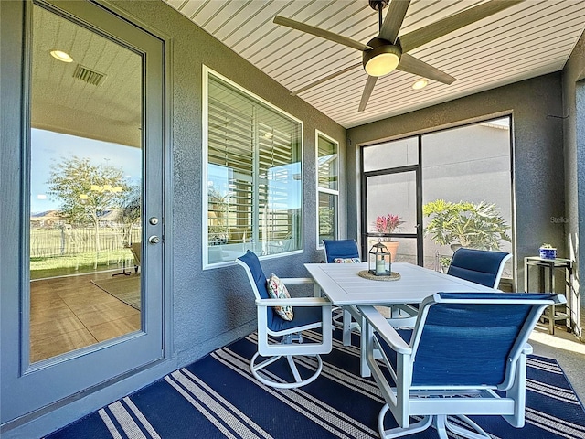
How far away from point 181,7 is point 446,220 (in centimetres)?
436

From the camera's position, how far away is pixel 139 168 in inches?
76.8

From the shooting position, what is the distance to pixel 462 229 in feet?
13.3

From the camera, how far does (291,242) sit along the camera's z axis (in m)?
3.63

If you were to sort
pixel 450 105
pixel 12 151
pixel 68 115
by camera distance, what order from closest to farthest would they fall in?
pixel 12 151
pixel 68 115
pixel 450 105

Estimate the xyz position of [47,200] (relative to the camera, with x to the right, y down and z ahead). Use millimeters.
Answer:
(-1511, -115, 1572)

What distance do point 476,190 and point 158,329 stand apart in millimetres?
4511

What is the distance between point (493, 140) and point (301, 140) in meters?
2.82

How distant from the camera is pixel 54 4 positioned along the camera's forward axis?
5.11 ft

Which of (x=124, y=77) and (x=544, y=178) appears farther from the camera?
(x=544, y=178)

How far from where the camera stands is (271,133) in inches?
132

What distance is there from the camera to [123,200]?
191 centimetres

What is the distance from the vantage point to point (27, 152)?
57.5 inches

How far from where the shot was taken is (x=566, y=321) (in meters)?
2.90

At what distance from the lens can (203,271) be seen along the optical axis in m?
2.33

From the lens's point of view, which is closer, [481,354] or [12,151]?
[481,354]

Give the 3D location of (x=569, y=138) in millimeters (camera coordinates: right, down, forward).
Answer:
(3063, -896, 2828)

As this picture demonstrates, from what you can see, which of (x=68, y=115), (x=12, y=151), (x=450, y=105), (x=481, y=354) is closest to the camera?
(x=481, y=354)

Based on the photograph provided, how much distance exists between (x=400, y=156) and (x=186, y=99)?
12.1 ft

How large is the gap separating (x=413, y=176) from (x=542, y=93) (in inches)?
70.8

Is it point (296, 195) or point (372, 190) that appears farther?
point (372, 190)

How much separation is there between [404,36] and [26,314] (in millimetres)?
3016

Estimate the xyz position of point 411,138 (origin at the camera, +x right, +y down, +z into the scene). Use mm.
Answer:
(2059, -1396, 4406)
